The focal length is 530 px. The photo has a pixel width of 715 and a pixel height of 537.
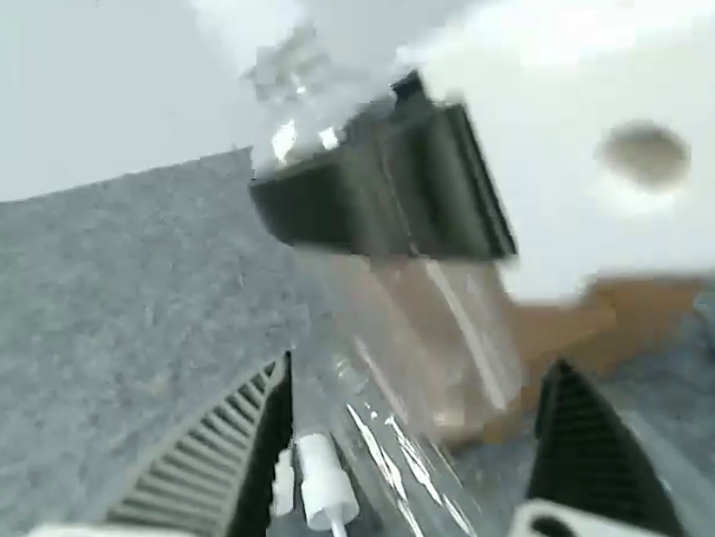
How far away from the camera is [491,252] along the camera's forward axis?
0.078 metres

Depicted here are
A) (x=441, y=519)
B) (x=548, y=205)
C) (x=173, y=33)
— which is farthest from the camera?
(x=173, y=33)

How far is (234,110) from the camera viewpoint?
1.851ft

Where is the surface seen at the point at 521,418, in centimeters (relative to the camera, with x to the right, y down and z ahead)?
(7.7, 7.0, 25.1)

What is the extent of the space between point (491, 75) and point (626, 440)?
0.213 feet

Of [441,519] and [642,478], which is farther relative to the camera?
[441,519]

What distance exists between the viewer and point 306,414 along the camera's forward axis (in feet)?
0.868

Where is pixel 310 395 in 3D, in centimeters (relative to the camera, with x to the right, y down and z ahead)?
(-2.4, 6.5, 27.2)

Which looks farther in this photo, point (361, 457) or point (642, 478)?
point (361, 457)

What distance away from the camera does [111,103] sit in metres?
0.519

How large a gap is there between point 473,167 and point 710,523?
22.2 cm

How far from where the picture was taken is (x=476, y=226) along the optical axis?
0.077m

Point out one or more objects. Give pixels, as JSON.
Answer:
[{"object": "clear bottle", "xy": [404, 457]}]

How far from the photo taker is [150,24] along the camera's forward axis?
488mm

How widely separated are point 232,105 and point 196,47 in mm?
65

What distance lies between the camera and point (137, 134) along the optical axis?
21.45 inches

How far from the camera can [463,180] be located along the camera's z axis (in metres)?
0.075

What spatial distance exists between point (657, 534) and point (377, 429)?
0.192 m
